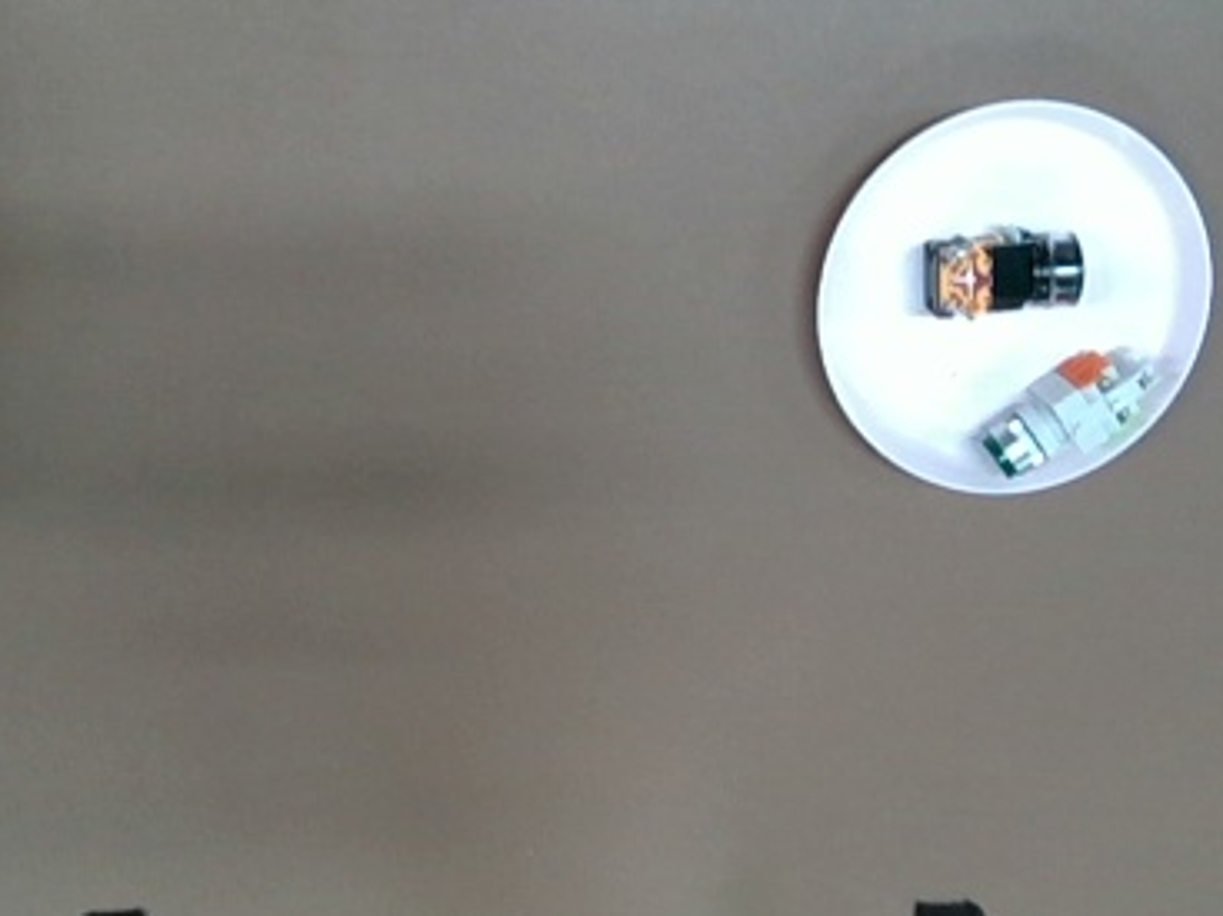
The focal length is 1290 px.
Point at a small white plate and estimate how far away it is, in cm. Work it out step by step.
Pixel: (924, 381)
Opposite edges: (868, 442), (1158, 152)
Span in the image = √((1158 − 868)² + (442 − 152)²) = 410 px
Actual span ≈ 18.5 cm
Distance from the camera = focal length × actual span ÷ span in the image = 1290 × 18.5 ÷ 410 = 58.2 cm
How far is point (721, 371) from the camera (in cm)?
62.2
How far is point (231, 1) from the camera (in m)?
0.566
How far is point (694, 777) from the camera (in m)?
0.689
